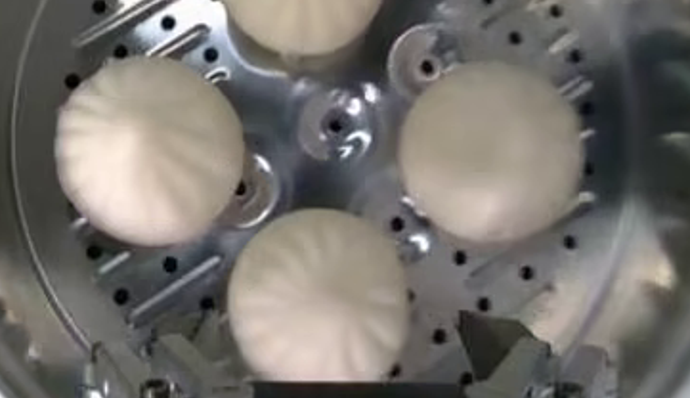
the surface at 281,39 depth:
26.0 cm
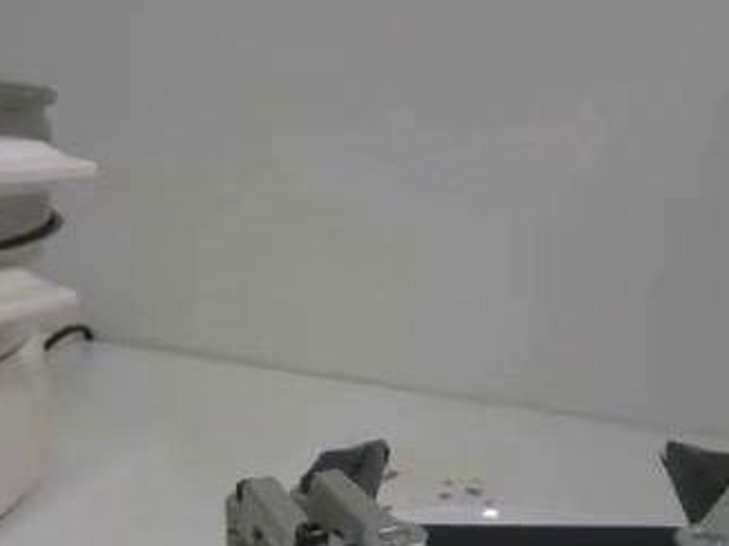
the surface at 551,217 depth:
56.3 cm
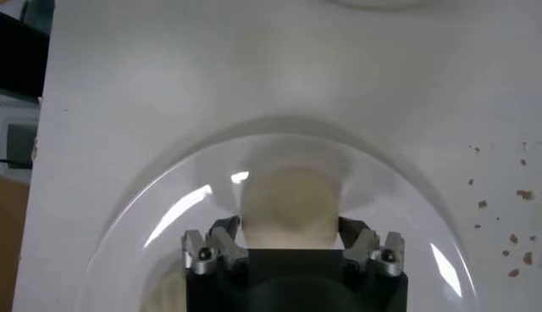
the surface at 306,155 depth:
23.2 cm
